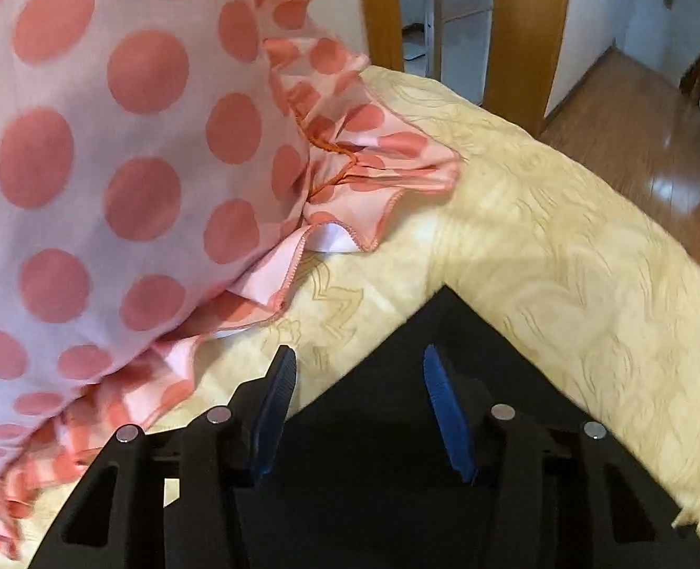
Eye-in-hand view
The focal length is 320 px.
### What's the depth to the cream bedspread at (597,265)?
I'd say 13.0 centimetres.

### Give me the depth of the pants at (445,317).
13.4 centimetres or so.

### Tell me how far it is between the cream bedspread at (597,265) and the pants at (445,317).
I'd say 8.9 centimetres.

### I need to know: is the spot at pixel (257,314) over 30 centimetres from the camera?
Nope.

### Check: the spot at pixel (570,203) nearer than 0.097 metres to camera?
Nope.

